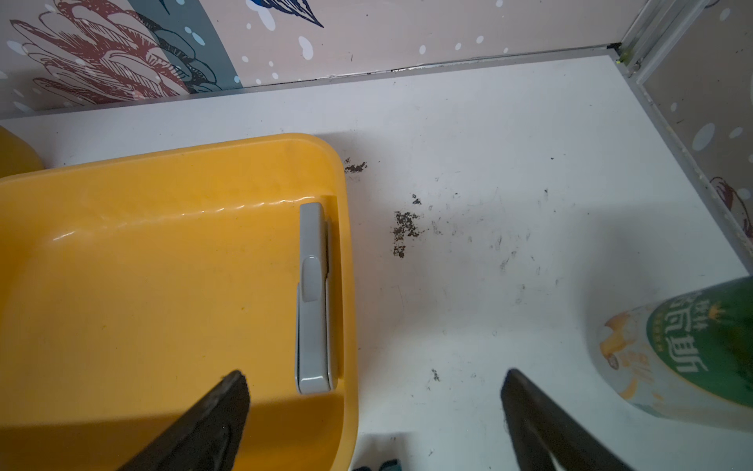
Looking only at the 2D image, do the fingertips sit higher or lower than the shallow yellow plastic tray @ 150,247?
In the 2D image, the fingertips appear lower than the shallow yellow plastic tray @ 150,247.
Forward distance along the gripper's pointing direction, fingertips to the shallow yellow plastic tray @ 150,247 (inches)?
6.8in in the pointing direction.
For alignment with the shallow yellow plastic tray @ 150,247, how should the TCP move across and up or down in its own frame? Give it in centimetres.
The gripper should go 23.5cm to the left and 4.7cm down.
